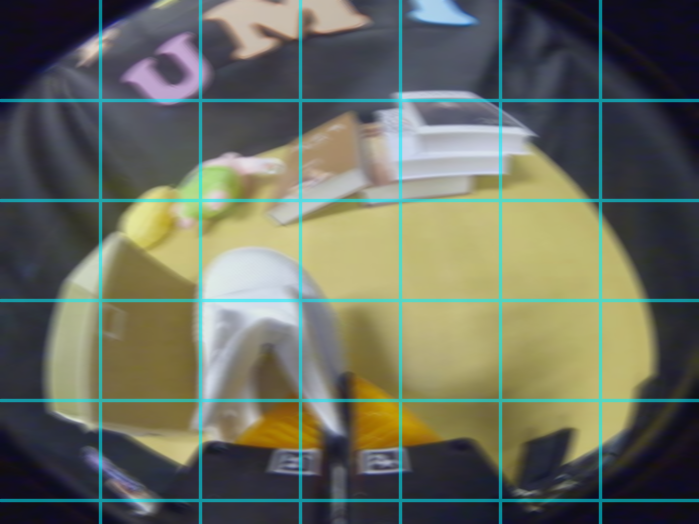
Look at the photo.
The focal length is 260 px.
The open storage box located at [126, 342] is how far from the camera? 18.7 cm.
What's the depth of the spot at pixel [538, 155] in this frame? 39.0 cm.
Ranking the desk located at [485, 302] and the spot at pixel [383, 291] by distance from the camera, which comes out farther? The spot at pixel [383, 291].
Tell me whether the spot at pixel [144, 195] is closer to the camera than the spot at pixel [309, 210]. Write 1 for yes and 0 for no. 0
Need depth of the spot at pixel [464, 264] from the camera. 28.6 cm.
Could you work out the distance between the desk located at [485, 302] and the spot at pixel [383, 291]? 11.6 cm.
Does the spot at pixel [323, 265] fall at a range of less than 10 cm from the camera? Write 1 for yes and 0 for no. 0
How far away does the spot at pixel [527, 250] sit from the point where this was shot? 27.3 cm.
